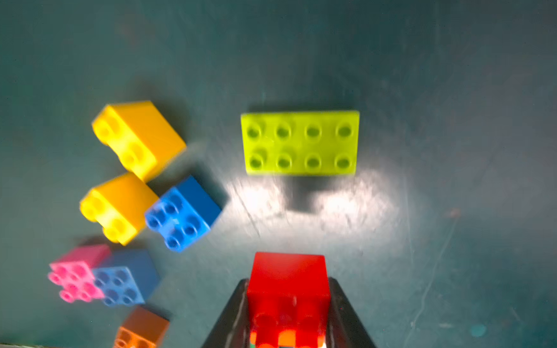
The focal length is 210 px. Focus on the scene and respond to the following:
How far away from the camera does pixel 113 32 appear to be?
4.96 inches

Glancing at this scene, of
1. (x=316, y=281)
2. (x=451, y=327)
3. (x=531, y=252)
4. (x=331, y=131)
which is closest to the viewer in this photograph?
(x=316, y=281)

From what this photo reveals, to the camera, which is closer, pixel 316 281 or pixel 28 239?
pixel 316 281

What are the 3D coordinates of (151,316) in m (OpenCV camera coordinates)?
(-0.115, 0.121, 0.197)

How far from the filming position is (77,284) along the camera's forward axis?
0.165 meters

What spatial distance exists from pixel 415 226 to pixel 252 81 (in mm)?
133

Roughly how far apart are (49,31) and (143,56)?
0.060 m

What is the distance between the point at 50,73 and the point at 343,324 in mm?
208

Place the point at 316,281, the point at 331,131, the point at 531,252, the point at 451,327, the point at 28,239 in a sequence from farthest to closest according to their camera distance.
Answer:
the point at 28,239 → the point at 451,327 → the point at 531,252 → the point at 331,131 → the point at 316,281

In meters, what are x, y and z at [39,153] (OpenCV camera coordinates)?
(-0.176, -0.014, 0.160)

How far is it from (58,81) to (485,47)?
0.816ft

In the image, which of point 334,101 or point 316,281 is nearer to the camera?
point 316,281

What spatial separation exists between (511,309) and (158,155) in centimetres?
25.1

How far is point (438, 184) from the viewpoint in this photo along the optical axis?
5.06 inches

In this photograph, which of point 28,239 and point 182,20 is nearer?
point 182,20

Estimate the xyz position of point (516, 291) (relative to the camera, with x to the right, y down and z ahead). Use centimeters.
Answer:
(16.1, 7.4, 14.3)

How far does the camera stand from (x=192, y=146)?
0.466 ft

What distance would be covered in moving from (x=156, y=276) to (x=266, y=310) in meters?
0.150

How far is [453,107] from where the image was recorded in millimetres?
115

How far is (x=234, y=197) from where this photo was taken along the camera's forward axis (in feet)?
0.493

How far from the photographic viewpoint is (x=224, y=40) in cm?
12.0

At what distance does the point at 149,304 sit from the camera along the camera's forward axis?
0.197 metres

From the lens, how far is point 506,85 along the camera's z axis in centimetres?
10.9
